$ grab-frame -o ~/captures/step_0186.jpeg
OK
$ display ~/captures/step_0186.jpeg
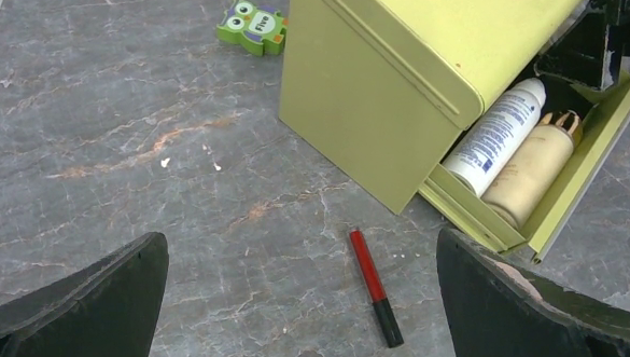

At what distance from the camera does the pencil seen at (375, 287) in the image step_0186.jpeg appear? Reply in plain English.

By my estimate, the pencil seen at (375, 287) in the image step_0186.jpeg is 385 mm from the camera.

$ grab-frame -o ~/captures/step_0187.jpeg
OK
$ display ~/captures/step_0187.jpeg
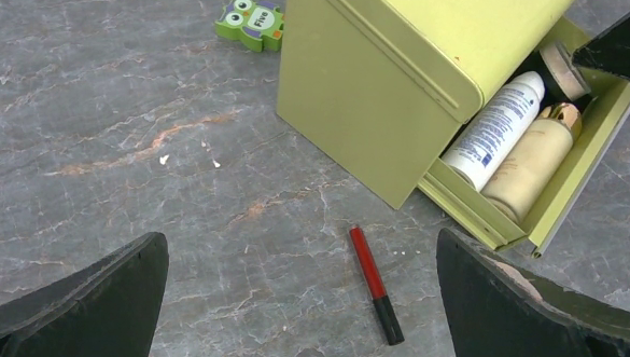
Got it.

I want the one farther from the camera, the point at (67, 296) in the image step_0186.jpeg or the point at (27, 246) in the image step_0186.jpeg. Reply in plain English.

Ranking the point at (67, 296) in the image step_0186.jpeg and the point at (27, 246) in the image step_0186.jpeg by depth, the farther comes out as the point at (27, 246) in the image step_0186.jpeg.

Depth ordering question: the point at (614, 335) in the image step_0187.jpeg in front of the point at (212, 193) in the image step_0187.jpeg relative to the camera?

Yep.

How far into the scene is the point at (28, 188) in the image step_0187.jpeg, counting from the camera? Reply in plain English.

The point at (28, 188) in the image step_0187.jpeg sits 392 mm from the camera.

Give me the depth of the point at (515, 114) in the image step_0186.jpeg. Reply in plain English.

The estimated depth of the point at (515, 114) in the image step_0186.jpeg from the camera is 422 mm.

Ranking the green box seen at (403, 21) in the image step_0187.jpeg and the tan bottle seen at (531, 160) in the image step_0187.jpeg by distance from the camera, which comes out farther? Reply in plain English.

Of the pair the green box seen at (403, 21) in the image step_0187.jpeg and the tan bottle seen at (531, 160) in the image step_0187.jpeg, the one farther out is the tan bottle.

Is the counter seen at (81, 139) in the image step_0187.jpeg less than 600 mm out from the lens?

Yep.

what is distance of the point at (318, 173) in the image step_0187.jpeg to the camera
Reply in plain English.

The point at (318, 173) in the image step_0187.jpeg appears at a camera distance of 434 mm.

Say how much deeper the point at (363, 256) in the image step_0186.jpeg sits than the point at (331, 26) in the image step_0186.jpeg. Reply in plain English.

Relative to the camera, the point at (363, 256) in the image step_0186.jpeg is deeper than the point at (331, 26) in the image step_0186.jpeg by 80 mm.

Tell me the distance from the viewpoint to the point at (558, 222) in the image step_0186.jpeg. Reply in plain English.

From the lens, the point at (558, 222) in the image step_0186.jpeg is about 371 mm away.

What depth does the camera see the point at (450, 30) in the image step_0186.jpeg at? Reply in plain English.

The camera sees the point at (450, 30) in the image step_0186.jpeg at a depth of 281 mm.

